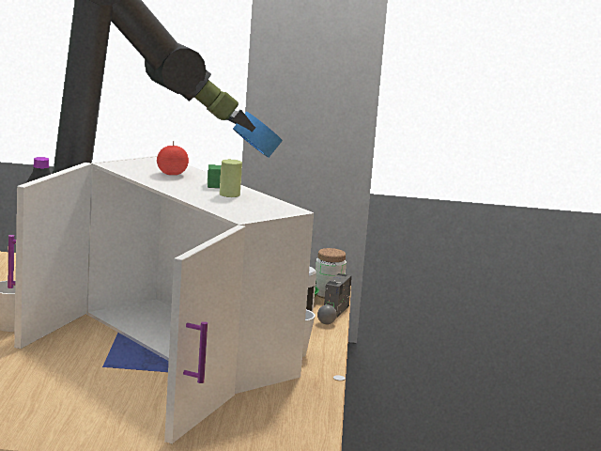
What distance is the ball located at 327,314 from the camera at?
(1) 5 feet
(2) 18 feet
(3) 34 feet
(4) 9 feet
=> (4) 9 feet
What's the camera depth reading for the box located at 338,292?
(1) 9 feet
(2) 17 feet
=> (1) 9 feet
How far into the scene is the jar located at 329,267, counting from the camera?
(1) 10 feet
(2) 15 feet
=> (1) 10 feet
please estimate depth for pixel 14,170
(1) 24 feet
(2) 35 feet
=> (1) 24 feet
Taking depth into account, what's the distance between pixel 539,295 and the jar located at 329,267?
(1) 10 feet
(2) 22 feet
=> (1) 10 feet
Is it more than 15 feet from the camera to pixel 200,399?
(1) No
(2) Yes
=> (1) No
